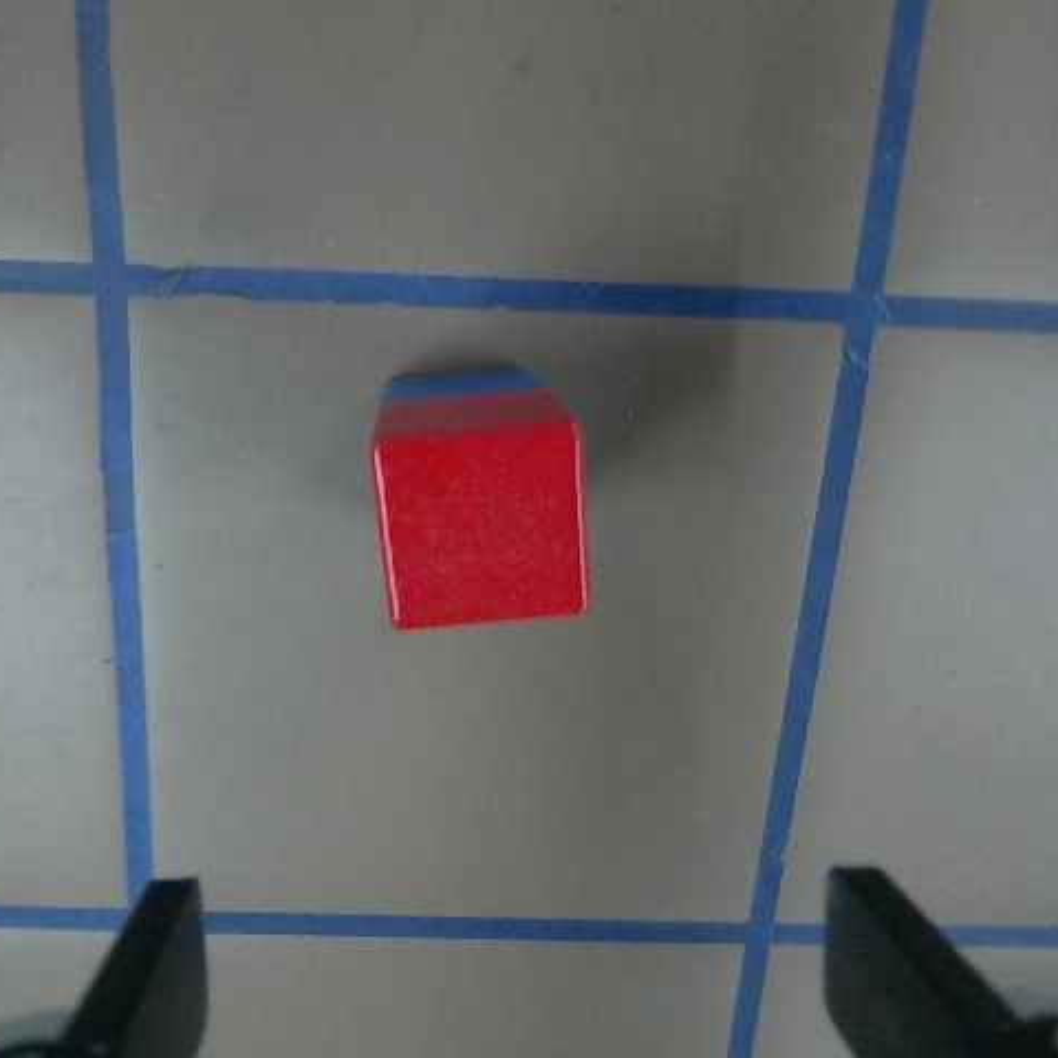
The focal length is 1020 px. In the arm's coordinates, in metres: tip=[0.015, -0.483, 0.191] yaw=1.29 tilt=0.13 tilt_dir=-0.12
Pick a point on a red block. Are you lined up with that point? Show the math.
Red block: pixel (479, 452)
Going straight down, the gripper lands at: (458, 573)
Offset right in the image ≈ 0.002 m
Offset up in the image ≈ 0.056 m
Image right, in the arm's axes = (cos(yaw), sin(yaw)) = (cos(1.29), sin(1.29)) = (0.277, 0.961)
Image up, in the arm's axes = (-sin(yaw), cos(yaw)) = (-0.961, 0.277)
Move = offset right × image right + offset up × image up = 0.002 × (0.277, 0.961) + 0.056 × (-0.961, 0.277) = (-0.053, 0.017) m
Target = tip + move = (0.015, -0.483) + (-0.053, 0.017) = (-0.038, -0.466) m
Distance to move = √((-0.053)² + 0.017²) = 0.056 m
Lined up (within 0.02 m)? 0.056 ≥ 0.02, so no
